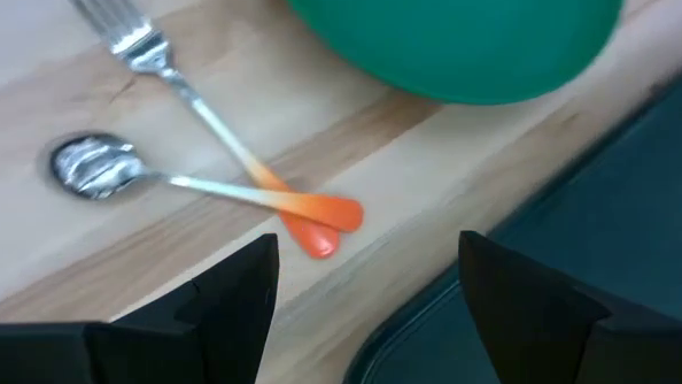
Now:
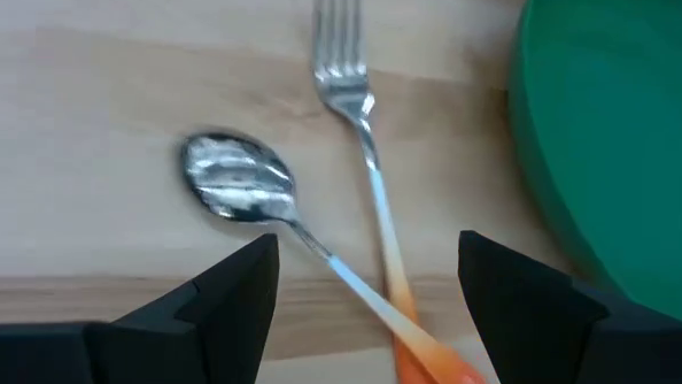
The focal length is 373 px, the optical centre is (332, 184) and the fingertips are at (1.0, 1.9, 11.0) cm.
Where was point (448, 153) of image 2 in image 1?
[259, 48]
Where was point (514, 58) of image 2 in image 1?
out of view
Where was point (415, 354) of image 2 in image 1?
[292, 211]
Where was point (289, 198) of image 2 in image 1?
[136, 160]
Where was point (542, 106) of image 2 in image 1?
out of view
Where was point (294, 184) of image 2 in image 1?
[136, 147]
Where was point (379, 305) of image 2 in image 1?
[247, 193]
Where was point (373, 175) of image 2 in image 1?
[197, 104]
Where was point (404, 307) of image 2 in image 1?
[272, 185]
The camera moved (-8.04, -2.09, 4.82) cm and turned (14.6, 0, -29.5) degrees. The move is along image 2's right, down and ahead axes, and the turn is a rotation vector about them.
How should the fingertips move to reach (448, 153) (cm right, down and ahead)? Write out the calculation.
Match in image 1: (259, 48)
Lens distortion: small
Corrected for the turn = (259, 48) rotated by (-14.6, 0, 29.5) degrees = (312, 128)
Disparity in x = 312 - 448 = -136 px
Pixels from centre = 312 - 332 = -20 px
Depth = (focal length * move right - pixels from centre * move ahead) / disparity = (373 * (-8.04) - (-20) * 4.82) / (-136) = (-2998.92 - (-96.4)) / (-136) = -2902.52 / (-136) = 21.3 cm
Right of the camera = (x - centre x) * depth / focal length = (448 - 332) * 21.3 / 373 = 6.6 cm
Down from the camera = (y - centre y) * depth / focal length = (153 - 184) * 21.3 / 373 = -1.8 cm
Offset = (right, down, depth) - fingertips = (6.6, -1.8, 21.3) - (1.0, 1.9, 11.0) = (5.6, -3.7, 10.3) cm
Between the fingers? no
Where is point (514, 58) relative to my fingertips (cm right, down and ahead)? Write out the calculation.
Match in image 1: out of view, so can't triangulate
Estimated depth ≈ 19.6 cm
Right of the camera ≈ 9.7 cm
Down from the camera ≈ -6.7 cm
Offset = (right, down, depth) - fingertips = (9.7, -6.7, 19.6) - (1.0, 1.9, 11.0) = (8.7, -8.6, 8.6) cm
Between the fingers? no
